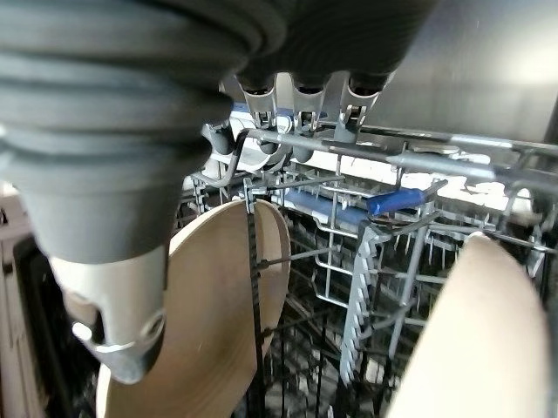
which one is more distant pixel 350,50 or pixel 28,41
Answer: Pixel 350,50
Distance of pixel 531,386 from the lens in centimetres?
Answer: 6.1 cm
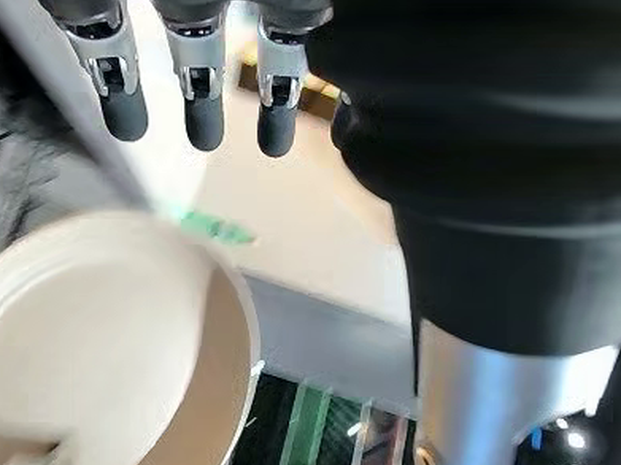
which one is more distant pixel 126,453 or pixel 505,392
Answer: Pixel 126,453
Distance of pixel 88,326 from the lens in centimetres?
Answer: 29.0 cm
